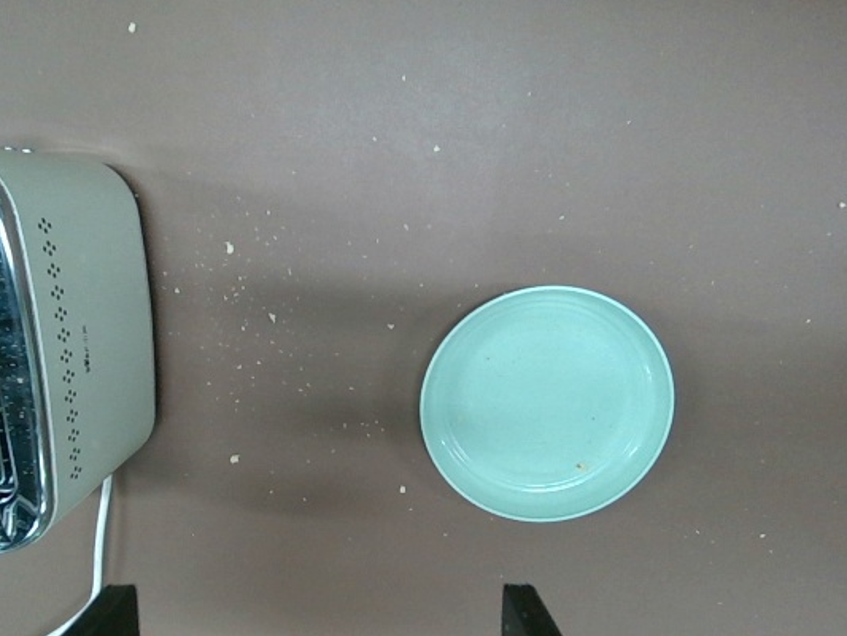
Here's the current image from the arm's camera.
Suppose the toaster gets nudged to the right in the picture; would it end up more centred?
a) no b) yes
b
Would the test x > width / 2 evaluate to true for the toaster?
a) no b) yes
a
